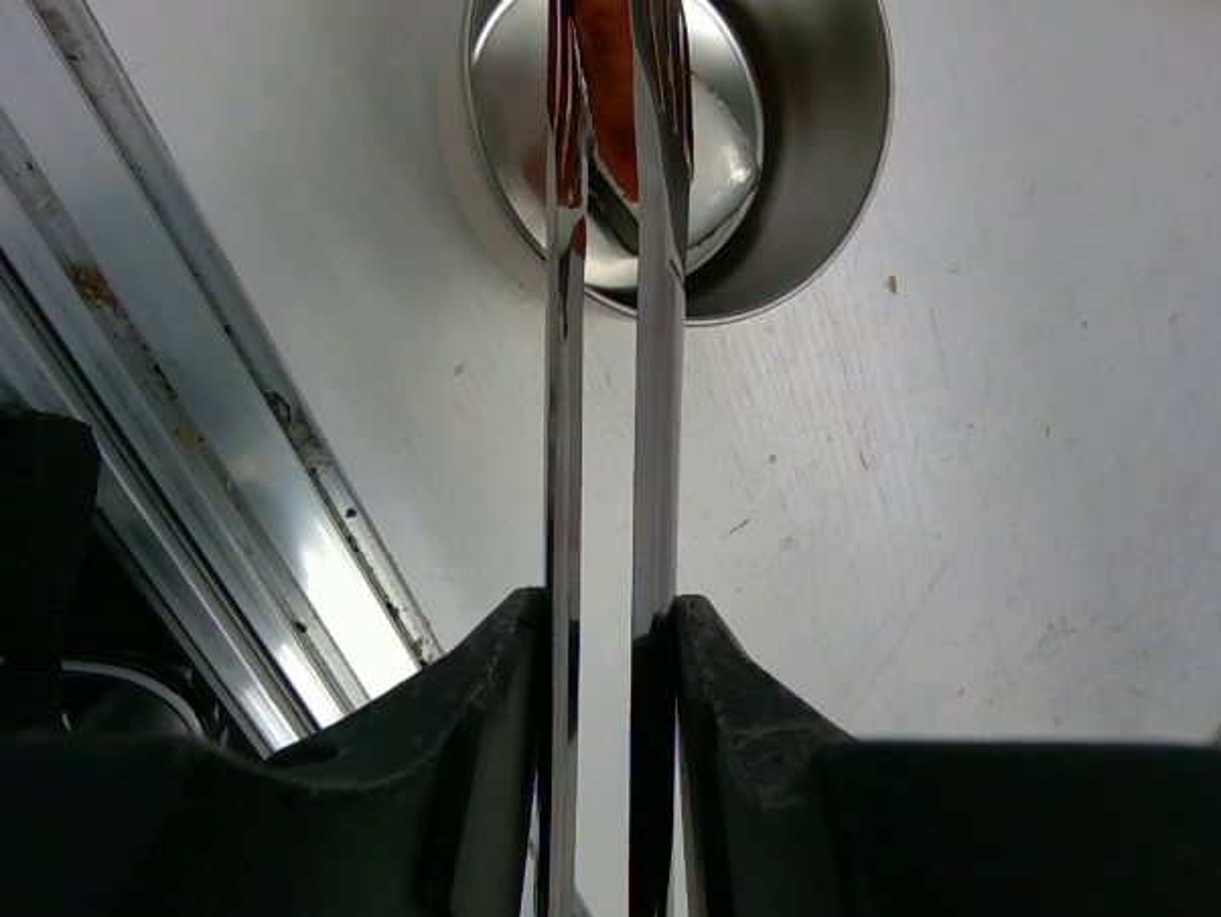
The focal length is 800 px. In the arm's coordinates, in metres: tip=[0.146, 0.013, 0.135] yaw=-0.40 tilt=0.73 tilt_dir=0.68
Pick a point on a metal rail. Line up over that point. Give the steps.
Metal rail: at (224, 508)
Where the gripper would land: (472, 455)
Error right in the image ~ -0.077 m
Error up in the image ~ -0.013 m
Image right, in the arm's axes = (cos(yaw), sin(yaw)) = (cos(-0.40), sin(-0.40)) = (0.921, -0.389)
Image up, in the arm's axes = (-sin(yaw), cos(yaw)) = (0.389, 0.921)
Move = error right * image right + error up * image up = -0.077 * (0.921, -0.389) + (-0.013) * (0.389, 0.921) = (-0.076, 0.018) m
Goal = tip + move = (0.146, 0.013) + (-0.076, 0.018) = (0.070, 0.031) m
Length of the move = sqrt((-0.076)**2 + 0.018**2) = 0.078 m
Lined up before the move (within 0.02 m)? 0.078 >= 0.02, so no
